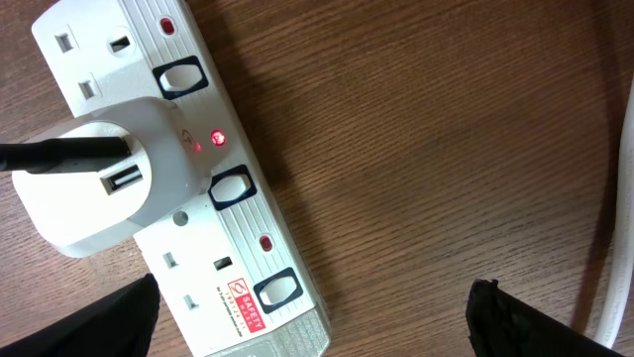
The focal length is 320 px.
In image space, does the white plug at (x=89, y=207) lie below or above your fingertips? above
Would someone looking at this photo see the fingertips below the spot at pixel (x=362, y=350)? no
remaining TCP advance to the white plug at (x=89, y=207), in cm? 2.6
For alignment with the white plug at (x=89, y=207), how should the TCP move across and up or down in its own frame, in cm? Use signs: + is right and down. (-8.0, -1.4)
